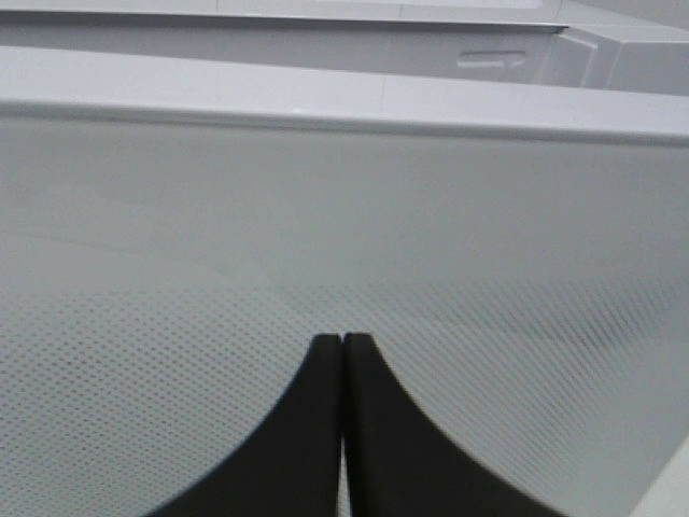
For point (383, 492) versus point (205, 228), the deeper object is point (205, 228).
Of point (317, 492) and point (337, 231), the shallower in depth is point (317, 492).
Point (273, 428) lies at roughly 8.0 centimetres from the camera.
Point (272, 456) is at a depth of 7.2 centimetres.
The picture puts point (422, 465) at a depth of 7.0 centimetres.
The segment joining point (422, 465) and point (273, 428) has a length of 2.3 centimetres.
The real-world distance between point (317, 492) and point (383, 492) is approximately 0.8 centimetres.
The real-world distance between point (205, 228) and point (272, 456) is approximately 5.6 centimetres.
